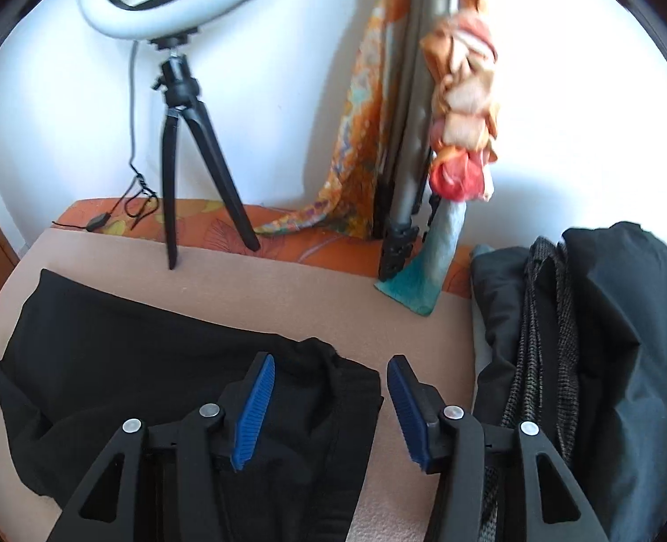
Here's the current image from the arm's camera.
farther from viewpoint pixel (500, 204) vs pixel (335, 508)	Pixel (500, 204)
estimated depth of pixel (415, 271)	24 centimeters
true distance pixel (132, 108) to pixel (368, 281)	39 centimeters
